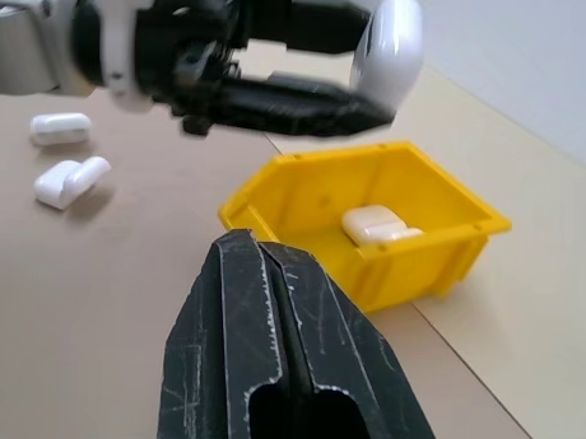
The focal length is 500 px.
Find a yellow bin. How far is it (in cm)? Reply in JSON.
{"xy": [418, 258], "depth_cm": 31.8}
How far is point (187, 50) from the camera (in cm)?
21.7
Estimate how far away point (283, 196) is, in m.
0.377
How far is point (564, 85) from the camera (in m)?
0.621
